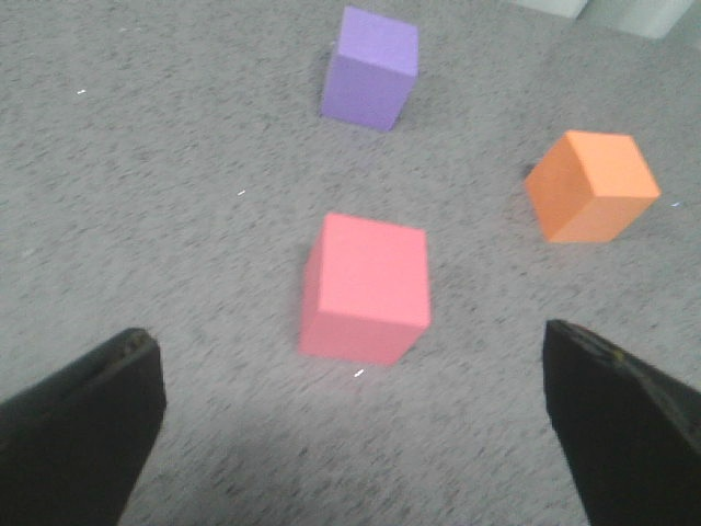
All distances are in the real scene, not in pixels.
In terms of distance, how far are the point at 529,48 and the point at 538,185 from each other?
0.21 meters

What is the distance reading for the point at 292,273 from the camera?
1.131 feet

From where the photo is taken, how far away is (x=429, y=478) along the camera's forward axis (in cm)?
29.7

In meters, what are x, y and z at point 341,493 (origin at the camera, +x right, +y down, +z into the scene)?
(-0.005, 0.133, 0.281)

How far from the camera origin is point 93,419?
0.266 ft

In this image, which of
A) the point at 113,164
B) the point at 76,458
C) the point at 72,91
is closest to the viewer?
the point at 76,458

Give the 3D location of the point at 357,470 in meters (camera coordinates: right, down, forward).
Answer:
(0.003, 0.124, 0.289)

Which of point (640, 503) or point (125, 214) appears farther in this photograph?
point (125, 214)

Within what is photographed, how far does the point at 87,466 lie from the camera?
0.08 meters

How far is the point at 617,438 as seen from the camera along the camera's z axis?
85 millimetres

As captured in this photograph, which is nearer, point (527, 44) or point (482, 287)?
point (482, 287)

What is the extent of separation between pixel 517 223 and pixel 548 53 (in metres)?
0.25

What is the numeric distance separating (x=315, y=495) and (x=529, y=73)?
17.42 inches

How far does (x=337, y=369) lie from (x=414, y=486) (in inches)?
2.94

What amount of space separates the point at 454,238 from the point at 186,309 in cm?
19.5

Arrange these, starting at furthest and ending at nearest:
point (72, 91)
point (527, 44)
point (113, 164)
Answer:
1. point (527, 44)
2. point (72, 91)
3. point (113, 164)

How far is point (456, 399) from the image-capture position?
32.7 cm

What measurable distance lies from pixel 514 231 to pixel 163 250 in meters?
0.26

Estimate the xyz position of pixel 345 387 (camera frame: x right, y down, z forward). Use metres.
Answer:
(-0.003, 0.086, 0.313)

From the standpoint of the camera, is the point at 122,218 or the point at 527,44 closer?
the point at 122,218

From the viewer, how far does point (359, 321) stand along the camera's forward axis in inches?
10.89

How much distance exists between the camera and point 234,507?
265 millimetres

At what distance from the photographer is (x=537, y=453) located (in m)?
0.32
